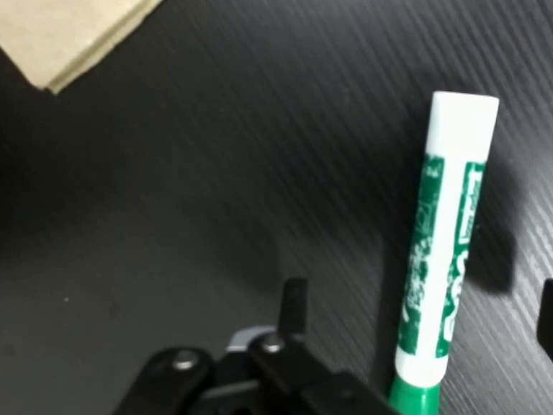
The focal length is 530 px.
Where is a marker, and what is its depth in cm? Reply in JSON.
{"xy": [441, 230], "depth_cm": 15.4}
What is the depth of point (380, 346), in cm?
18.3
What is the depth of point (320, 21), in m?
0.151
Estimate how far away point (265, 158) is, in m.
0.163
